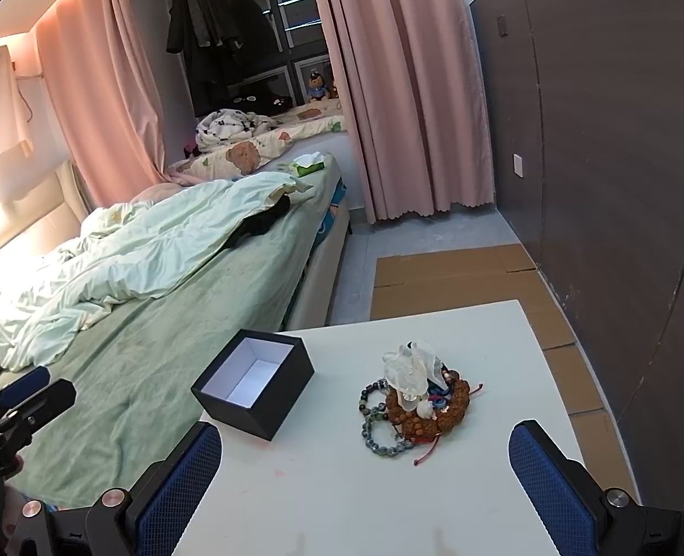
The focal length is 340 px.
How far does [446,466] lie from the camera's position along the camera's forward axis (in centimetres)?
27.1

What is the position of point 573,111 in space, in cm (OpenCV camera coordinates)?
(60.4, -48.1, 69.0)

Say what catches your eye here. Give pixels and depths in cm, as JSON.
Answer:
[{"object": "jewelry", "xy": [418, 403], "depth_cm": 30.5}, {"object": "small white desk", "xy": [393, 506], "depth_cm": 25.1}]

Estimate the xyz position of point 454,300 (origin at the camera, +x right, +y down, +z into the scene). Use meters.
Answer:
(0.405, 0.075, 1.186)

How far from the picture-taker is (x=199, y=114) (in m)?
2.057

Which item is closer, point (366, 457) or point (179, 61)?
point (366, 457)

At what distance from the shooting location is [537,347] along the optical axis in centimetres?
35.6

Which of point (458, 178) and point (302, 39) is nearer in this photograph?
point (458, 178)

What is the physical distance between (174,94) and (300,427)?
257.1cm

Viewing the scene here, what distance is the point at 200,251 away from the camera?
0.872m

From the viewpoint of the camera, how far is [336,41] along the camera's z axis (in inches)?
53.13

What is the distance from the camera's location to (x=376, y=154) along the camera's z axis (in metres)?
1.642

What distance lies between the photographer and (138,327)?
2.217 feet

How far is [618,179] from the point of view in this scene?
1.829ft

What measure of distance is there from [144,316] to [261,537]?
63.6 cm

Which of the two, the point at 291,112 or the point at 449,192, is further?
the point at 291,112

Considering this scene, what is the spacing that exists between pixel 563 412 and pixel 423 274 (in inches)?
44.20

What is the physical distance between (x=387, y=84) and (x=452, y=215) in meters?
0.802
